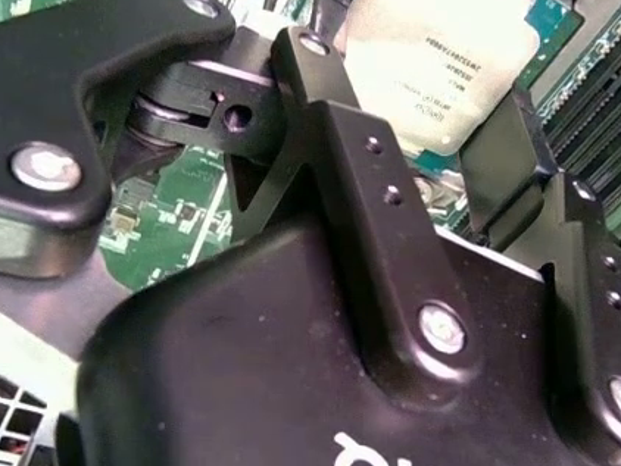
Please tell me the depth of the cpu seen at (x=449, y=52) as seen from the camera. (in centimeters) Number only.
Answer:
12.8
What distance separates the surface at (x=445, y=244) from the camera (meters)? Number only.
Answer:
0.084
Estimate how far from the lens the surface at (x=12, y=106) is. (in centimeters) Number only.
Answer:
6.6
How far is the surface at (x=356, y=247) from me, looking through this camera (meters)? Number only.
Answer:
0.069
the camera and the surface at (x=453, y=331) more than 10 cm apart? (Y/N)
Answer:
N.
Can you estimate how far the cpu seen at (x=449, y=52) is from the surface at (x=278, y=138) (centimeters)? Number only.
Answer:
4.7
